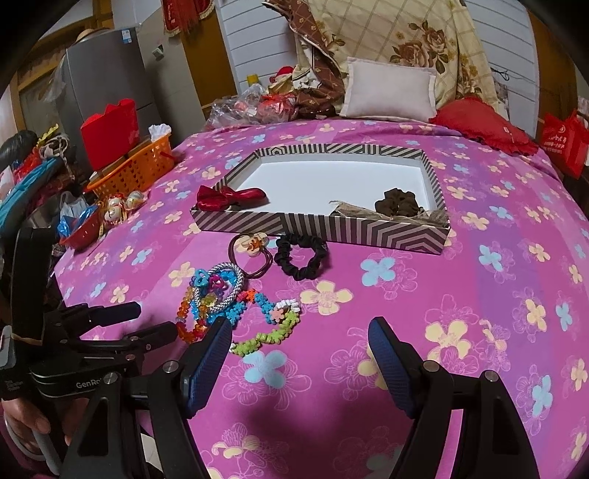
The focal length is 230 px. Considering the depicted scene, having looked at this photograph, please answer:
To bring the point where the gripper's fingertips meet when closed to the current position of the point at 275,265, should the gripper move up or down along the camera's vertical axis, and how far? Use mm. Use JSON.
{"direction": "up", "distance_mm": 33}

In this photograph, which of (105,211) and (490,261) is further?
(105,211)

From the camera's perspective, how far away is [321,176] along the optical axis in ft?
1.19

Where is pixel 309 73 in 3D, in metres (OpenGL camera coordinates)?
(0.062, 0.889, -0.801)

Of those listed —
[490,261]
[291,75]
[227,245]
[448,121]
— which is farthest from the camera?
[291,75]

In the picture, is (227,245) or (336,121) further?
(336,121)

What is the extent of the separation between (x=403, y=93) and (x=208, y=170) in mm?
823

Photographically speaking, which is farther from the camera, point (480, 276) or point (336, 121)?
point (336, 121)

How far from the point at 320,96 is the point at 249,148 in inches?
19.91

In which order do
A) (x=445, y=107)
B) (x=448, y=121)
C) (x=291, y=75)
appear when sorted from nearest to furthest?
(x=448, y=121) < (x=445, y=107) < (x=291, y=75)

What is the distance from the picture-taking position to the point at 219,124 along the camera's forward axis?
84.0 cm

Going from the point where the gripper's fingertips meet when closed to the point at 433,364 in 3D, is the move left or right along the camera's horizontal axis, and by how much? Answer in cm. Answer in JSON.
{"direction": "right", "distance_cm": 5.2}

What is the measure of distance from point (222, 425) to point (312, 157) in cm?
43.4

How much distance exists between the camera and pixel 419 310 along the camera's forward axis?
17.6 centimetres

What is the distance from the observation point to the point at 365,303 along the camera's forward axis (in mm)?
193

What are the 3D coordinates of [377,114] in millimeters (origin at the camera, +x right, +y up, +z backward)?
(329, 596, -734)

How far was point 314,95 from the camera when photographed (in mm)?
795

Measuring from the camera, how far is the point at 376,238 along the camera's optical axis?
226mm

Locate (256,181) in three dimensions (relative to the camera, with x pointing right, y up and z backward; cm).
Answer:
(-7.3, 14.9, -39.5)

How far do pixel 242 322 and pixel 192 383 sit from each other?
0.451 feet

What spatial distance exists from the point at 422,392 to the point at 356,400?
9.3cm

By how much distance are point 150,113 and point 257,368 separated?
5.352 feet

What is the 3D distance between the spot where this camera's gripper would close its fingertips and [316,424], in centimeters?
8.0

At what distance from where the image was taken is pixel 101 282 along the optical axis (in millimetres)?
293

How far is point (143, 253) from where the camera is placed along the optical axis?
318 millimetres

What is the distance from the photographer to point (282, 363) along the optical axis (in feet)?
0.55

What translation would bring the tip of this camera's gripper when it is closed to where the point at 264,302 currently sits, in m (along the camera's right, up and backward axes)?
(-0.031, -0.001, -0.079)
